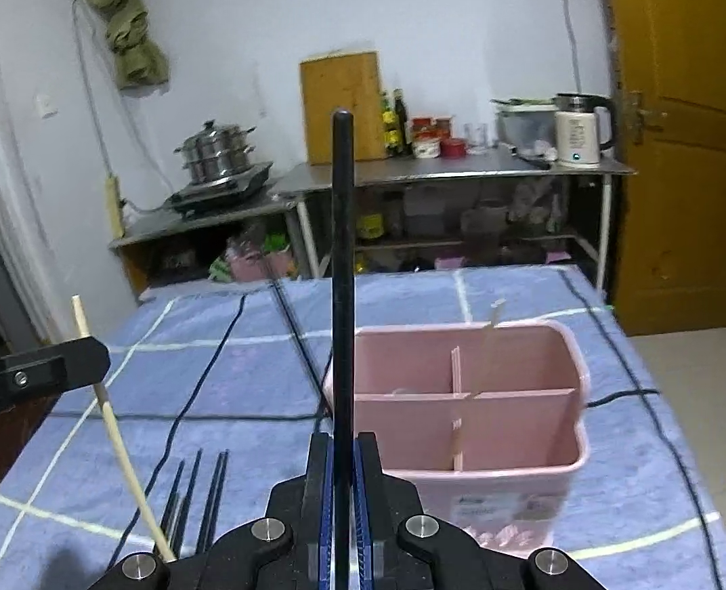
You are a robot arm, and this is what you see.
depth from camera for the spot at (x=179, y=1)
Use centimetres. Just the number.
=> 132.4
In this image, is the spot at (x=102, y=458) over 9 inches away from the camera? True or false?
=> True
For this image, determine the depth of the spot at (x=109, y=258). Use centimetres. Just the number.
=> 133.4
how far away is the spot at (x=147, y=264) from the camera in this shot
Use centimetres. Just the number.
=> 149.9
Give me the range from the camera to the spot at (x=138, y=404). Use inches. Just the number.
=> 17.8
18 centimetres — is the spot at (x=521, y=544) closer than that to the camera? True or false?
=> False
